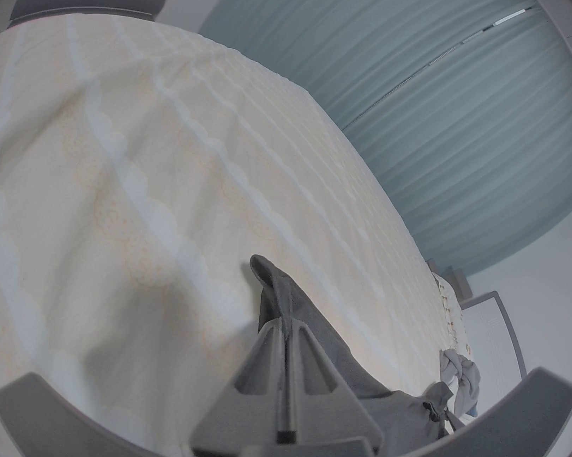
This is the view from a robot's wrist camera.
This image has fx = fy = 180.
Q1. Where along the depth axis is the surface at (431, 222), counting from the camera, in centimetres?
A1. 121.8 centimetres

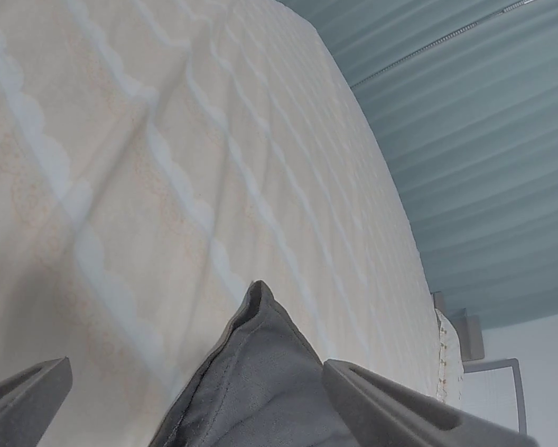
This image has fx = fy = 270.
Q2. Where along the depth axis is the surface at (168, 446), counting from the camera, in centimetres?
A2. 10.4 centimetres

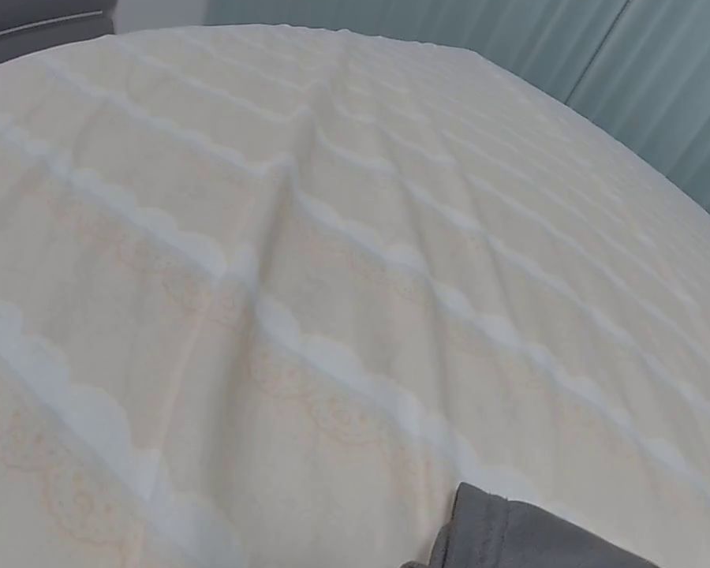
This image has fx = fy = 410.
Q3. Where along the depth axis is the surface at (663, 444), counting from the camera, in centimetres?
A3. 16.6 centimetres

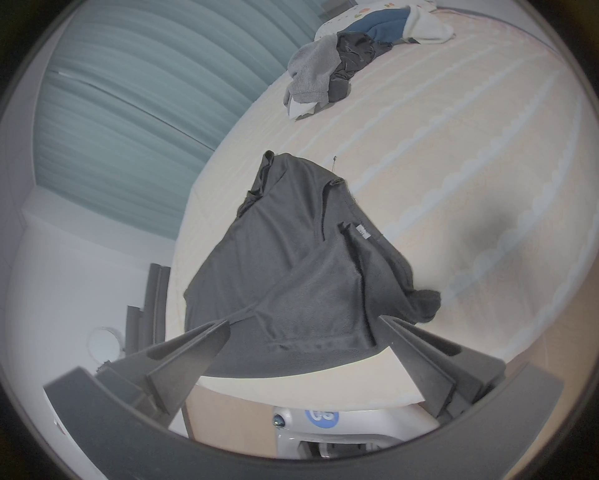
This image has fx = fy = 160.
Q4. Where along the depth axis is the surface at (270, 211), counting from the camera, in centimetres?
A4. 29.1 centimetres

